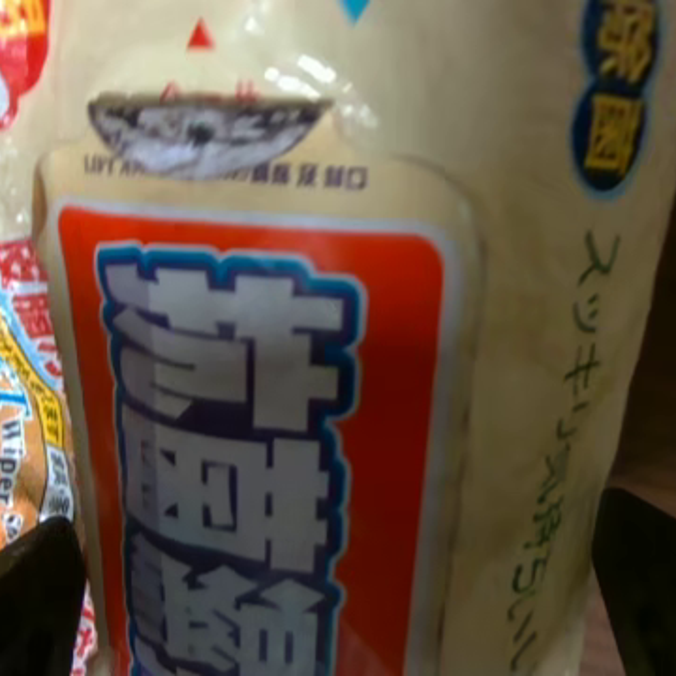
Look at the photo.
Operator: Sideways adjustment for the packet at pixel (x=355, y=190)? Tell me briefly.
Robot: 0.3 centimetres right.
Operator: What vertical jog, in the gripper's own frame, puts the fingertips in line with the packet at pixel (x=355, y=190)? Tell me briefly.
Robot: Roughly 6.1 centimetres up.
